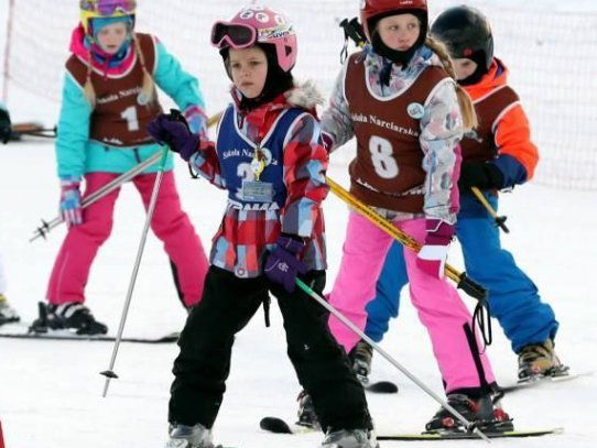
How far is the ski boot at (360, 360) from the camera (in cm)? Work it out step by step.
Opposite edges: (367, 342), (361, 385)
Physical size ≈ 18.2 cm
Apparent size = √((367 - 361)² + (385 - 342)²) = 43 px
Focal length ≈ 3620 px
Distance from the camera = focal length · physical size / apparent size = 3620 · 18.2 / 43 = 1532.2 cm
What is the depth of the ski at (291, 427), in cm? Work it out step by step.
Opposite edges: (262, 418), (316, 431)
Physical size ≈ 20.6 cm
Apparent size = √((316 - 262)² + (431 - 418)²) = 56 px
Distance from the camera = focal length · physical size / apparent size = 3620 · 20.6 / 56 = 1331.6 cm
